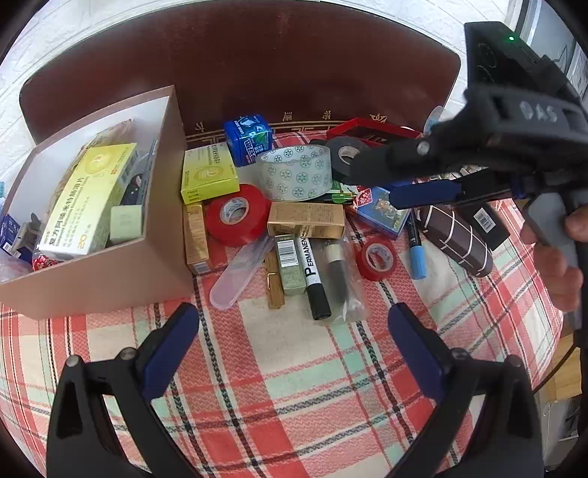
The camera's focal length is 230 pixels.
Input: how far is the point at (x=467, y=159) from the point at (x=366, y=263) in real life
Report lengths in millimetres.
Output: 175 mm
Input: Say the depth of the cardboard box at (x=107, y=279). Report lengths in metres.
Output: 0.133 m
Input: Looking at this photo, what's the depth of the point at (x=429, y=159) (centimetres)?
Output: 9.6 cm
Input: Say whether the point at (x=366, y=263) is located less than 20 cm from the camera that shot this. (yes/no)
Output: no
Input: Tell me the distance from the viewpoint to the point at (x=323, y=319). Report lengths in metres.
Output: 0.219 m
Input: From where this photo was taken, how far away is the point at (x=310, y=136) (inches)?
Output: 14.6 in
